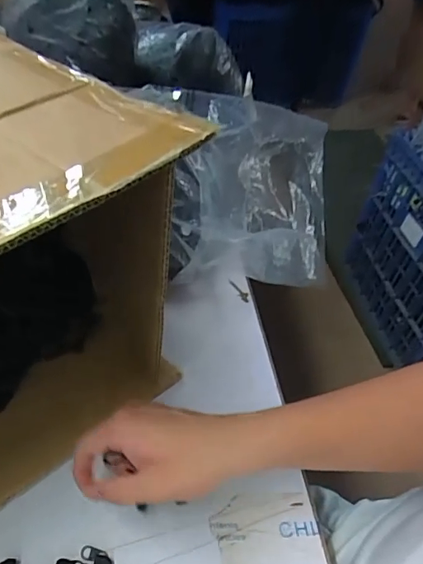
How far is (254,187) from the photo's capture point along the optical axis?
25.49 inches

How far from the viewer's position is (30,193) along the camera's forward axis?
242 millimetres

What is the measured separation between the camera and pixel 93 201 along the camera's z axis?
24.3cm

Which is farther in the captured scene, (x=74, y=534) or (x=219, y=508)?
(x=219, y=508)

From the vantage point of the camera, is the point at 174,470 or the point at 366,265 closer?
the point at 174,470

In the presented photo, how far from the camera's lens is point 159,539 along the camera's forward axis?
335 millimetres

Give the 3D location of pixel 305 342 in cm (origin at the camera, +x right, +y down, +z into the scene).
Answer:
(27.8, 20.2, 145.8)

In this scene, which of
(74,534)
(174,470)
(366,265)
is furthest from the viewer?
(366,265)

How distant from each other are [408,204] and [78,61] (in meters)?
1.179

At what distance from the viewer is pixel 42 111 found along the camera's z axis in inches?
12.47

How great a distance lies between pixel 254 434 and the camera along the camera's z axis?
314 mm

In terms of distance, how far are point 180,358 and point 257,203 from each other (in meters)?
0.257

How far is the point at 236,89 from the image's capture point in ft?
2.585

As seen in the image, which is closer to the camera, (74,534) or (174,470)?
(174,470)

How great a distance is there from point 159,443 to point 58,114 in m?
0.226

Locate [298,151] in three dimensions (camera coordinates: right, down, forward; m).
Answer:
(0.104, -0.159, 0.653)

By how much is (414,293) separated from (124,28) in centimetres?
116.2

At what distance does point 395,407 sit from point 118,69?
55.2 cm

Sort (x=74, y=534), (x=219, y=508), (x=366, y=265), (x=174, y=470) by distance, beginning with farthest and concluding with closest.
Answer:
(x=366, y=265)
(x=219, y=508)
(x=74, y=534)
(x=174, y=470)

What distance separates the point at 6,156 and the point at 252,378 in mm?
305

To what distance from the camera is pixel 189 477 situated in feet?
0.953

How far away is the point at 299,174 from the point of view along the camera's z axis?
0.650 metres

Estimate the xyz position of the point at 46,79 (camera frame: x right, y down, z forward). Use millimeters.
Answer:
(-121, -140, 345)
